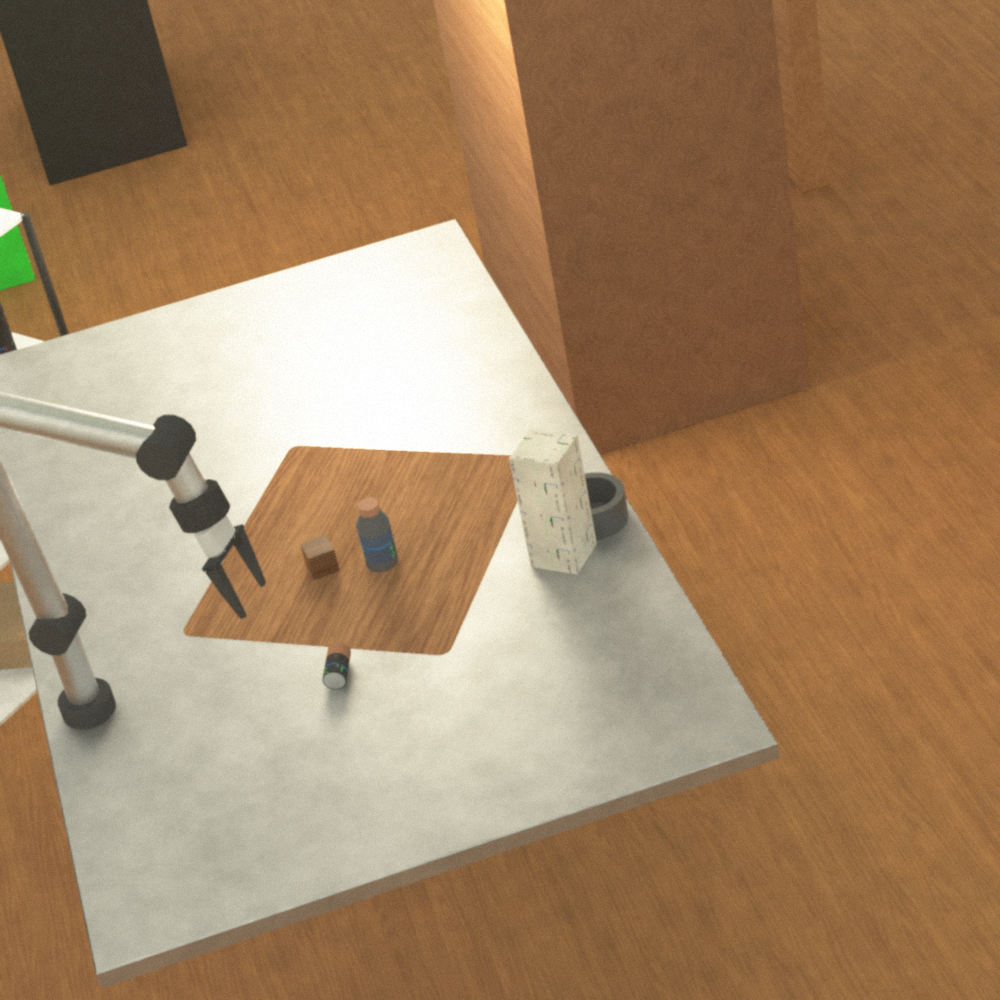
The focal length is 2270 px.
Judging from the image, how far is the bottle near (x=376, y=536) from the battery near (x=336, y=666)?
0.8 ft
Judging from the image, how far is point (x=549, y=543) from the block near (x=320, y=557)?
1.1 ft
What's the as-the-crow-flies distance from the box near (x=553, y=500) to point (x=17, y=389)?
3.8 ft
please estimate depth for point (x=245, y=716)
10.1 ft
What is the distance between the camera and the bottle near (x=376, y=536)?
10.7 ft
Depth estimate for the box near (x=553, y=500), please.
10.3 ft
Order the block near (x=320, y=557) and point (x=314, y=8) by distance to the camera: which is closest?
The block near (x=320, y=557)
